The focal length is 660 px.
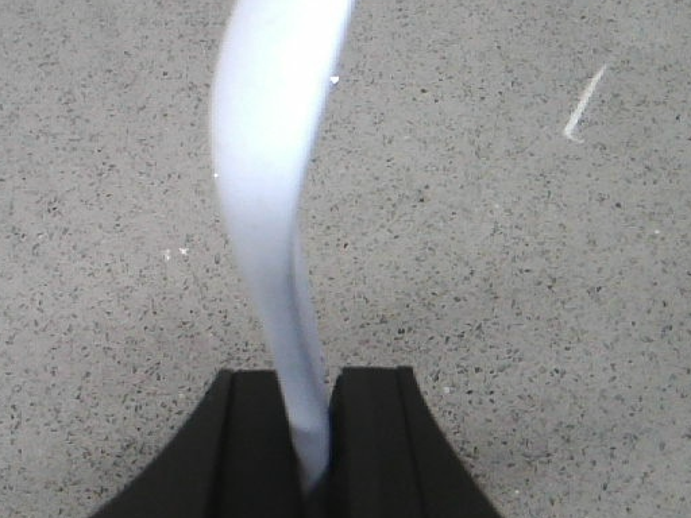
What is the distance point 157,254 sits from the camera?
333 mm

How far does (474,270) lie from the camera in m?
0.34

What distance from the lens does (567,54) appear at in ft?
1.27

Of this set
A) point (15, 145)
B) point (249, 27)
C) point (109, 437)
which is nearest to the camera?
point (249, 27)

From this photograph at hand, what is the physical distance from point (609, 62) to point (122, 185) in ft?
0.91

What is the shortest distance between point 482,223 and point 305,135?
0.28 m

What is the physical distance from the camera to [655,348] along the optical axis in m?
0.33

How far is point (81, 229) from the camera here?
1.103 ft

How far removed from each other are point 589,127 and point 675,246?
0.251 ft

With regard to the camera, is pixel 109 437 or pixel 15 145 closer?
pixel 109 437

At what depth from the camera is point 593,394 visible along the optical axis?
0.32 metres

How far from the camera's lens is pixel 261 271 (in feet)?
0.28

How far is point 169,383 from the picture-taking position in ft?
1.02

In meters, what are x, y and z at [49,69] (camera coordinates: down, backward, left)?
(-0.107, -0.371, 0.167)

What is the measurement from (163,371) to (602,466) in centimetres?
20.3

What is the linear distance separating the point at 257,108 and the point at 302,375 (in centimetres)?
3.8

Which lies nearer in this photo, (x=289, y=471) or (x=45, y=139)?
(x=289, y=471)

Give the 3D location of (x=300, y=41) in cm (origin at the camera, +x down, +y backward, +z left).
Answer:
(-2.6, -8.0, 0.5)

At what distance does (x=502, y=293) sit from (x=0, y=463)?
0.805ft

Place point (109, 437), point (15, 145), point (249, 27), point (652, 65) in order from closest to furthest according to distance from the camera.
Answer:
point (249, 27) < point (109, 437) < point (15, 145) < point (652, 65)

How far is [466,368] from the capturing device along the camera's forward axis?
319 millimetres

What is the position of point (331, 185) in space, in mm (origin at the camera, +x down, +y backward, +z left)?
(-39, -351, 8)

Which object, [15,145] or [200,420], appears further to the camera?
[15,145]
